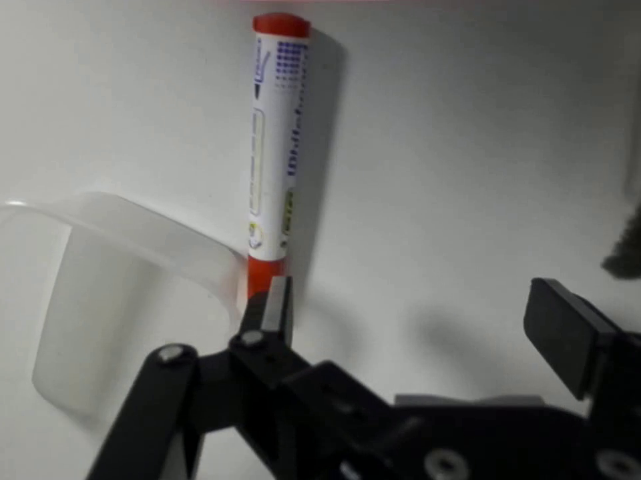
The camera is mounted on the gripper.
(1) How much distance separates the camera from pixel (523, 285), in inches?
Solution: The depth is 9.2in.
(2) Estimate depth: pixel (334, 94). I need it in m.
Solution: That's 0.203m.
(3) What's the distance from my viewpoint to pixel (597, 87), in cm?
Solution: Pixel (597, 87) sits about 19.4cm away.
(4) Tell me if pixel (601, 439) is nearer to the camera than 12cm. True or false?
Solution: true
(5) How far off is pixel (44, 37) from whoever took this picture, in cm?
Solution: It's about 20.1cm away.
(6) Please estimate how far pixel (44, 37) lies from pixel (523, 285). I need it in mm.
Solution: About 236mm, straight-line.
